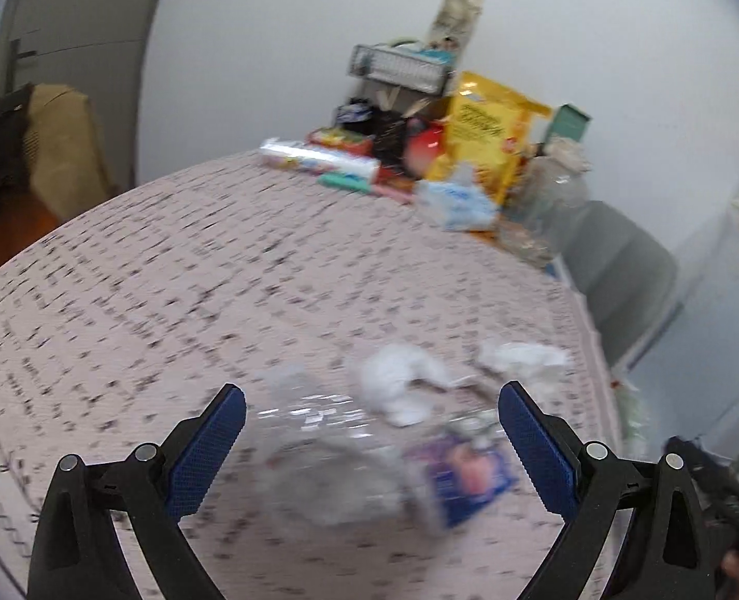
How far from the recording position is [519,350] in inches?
9.69

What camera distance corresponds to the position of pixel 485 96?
53.5 centimetres

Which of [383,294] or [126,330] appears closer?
[126,330]

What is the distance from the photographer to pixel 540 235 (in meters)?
0.492

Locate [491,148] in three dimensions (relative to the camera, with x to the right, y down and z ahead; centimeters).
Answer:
(25.4, -31.6, 57.8)

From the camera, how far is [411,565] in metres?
0.132

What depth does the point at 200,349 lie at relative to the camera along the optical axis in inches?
8.03

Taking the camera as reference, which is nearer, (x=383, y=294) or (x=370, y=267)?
(x=383, y=294)

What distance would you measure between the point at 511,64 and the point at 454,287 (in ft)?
2.599

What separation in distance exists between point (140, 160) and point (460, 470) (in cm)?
191.9

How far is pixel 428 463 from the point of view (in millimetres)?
167

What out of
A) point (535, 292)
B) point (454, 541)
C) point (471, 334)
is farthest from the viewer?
point (535, 292)

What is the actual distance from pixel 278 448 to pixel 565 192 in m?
0.530

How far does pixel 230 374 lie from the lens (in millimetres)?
198

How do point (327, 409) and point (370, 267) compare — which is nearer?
point (327, 409)

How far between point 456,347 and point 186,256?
273mm

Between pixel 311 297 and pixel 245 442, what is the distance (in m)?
0.147

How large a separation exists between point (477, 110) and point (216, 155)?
3.485 ft

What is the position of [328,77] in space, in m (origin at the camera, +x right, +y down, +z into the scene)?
(-0.133, -0.728, 0.853)

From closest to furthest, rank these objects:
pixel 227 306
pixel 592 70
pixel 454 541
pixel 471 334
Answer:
pixel 454 541, pixel 227 306, pixel 471 334, pixel 592 70

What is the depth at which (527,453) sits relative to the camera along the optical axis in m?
0.085

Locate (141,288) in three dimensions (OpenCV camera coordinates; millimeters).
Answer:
(-196, -10, 224)

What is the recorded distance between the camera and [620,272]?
64.5cm
